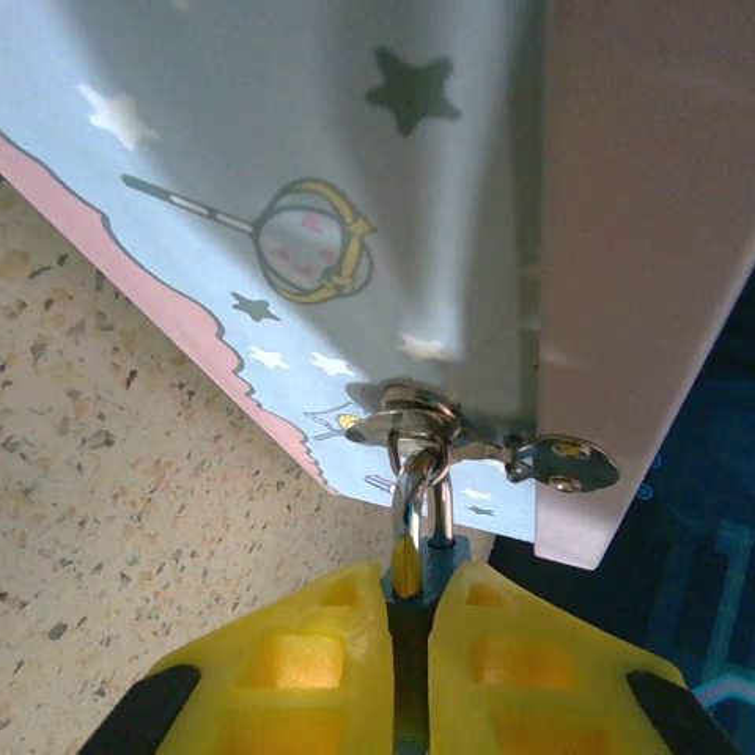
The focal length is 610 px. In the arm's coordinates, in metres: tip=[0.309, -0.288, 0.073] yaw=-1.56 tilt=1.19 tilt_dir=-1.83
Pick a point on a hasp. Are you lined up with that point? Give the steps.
Hasp: at (417, 417)
Where the gripper would land if lowered straight down: (105, 479)
Gap right in the image ≈ 0.016 m
Gap up in the image ≈ 0.023 m
Image right, in the arm's axes = (cos(yaw), sin(yaw)) = (cos(-1.56), sin(-1.56)) = (0.011, -1.000)
Image up, in the arm's axes = (-sin(yaw), cos(yaw)) = (1.000, 0.011)
Move = gap right × image right + gap up × image up = 0.016 × (0.011, -1.000) + 0.023 × (1.000, 0.011) = (0.023, -0.016) m
New position = tip + move = (0.309, -0.288) + (0.023, -0.016) = (0.332, -0.304) m
Distance to move = √(0.023² + (-0.016)²) = 0.028 m
Lined up (within 0.02 m)? 0.028 ≥ 0.02, so no
